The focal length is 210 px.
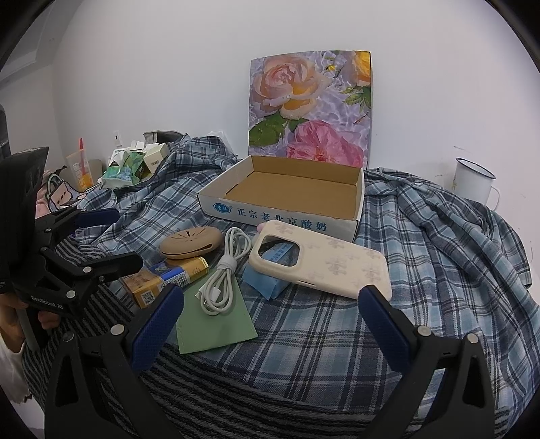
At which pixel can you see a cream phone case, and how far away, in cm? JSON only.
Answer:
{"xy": [321, 260], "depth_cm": 19.1}

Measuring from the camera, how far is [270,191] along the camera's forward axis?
0.374 m

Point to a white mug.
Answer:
[472,182]

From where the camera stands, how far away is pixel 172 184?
1.463 feet

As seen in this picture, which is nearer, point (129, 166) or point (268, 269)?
point (268, 269)

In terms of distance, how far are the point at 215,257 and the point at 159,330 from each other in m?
0.171

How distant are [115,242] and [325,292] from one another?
33.5 cm

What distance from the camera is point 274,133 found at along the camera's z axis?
459 mm

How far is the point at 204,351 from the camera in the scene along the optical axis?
0.476ft

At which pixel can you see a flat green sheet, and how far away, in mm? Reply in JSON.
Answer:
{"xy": [216, 324], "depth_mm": 166}

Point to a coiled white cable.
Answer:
[224, 269]

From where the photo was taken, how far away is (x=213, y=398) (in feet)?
0.344

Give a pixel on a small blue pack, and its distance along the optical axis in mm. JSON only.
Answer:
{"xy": [270, 279], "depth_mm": 181}

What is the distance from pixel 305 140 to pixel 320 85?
0.135 metres

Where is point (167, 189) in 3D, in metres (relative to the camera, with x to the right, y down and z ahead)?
(-0.213, -0.074, 0.394)

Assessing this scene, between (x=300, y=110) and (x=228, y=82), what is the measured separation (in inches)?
9.39

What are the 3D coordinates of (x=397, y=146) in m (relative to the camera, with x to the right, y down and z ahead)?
(0.300, -0.186, 0.397)

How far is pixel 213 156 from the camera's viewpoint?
0.490 m

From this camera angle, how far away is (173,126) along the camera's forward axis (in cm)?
62.4

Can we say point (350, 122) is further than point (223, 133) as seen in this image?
No

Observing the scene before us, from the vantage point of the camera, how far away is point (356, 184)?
369 mm

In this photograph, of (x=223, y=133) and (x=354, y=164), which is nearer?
(x=354, y=164)
